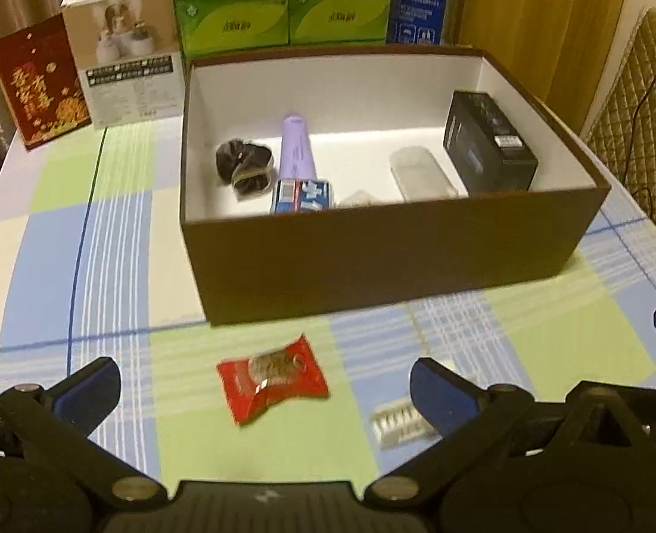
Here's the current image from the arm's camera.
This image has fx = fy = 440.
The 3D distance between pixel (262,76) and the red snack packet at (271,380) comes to 31 cm.
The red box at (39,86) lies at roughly 42 cm from the camera.
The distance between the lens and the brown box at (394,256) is 32 cm.
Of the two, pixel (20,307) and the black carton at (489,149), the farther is the black carton at (489,149).
